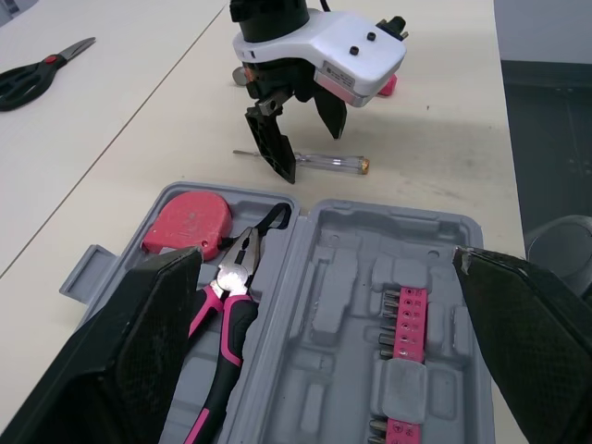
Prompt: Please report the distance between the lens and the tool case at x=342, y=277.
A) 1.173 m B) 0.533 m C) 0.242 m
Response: C

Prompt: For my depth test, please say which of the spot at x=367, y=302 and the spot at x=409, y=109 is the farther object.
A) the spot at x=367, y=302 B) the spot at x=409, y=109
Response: B

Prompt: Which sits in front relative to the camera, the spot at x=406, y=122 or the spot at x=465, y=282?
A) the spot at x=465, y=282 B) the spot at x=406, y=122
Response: A

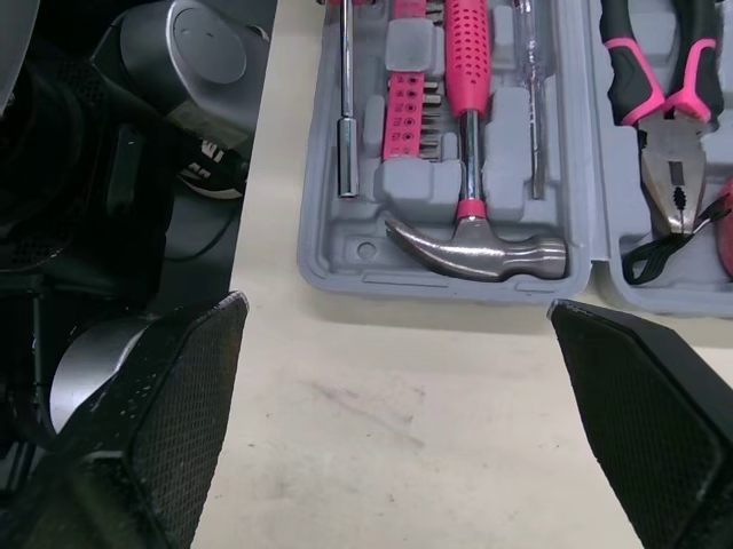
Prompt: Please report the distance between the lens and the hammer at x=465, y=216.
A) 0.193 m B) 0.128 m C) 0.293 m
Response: A

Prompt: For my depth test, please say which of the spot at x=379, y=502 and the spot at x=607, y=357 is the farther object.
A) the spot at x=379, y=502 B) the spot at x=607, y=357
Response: A

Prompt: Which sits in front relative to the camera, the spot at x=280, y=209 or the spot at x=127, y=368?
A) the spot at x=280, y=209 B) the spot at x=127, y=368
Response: B

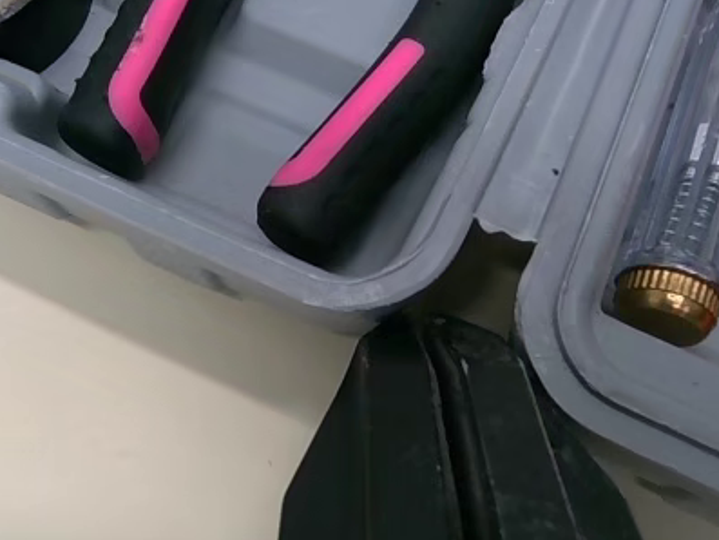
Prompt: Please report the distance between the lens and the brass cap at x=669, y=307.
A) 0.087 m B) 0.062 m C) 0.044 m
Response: A

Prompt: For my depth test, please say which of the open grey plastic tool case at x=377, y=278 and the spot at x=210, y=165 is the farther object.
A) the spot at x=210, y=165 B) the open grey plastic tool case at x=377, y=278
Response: A

